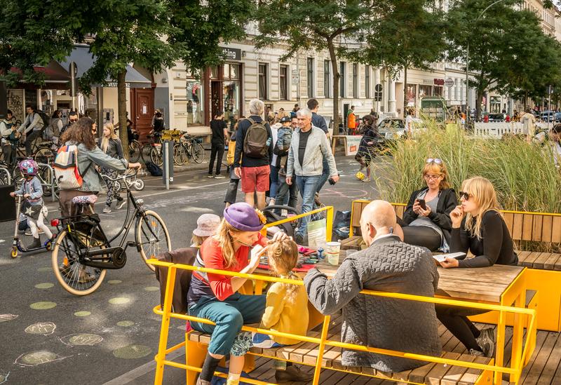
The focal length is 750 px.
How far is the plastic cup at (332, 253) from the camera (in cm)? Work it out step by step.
Edge pixels: (333, 241), (332, 265)
Real size ≈ 17.4 cm
Size in pixels = √((333 - 332)² + (265 - 241)²) = 24 px
Depth = focal length × real size / size in pixels = 750 × 17.4 / 24 = 543.7 cm
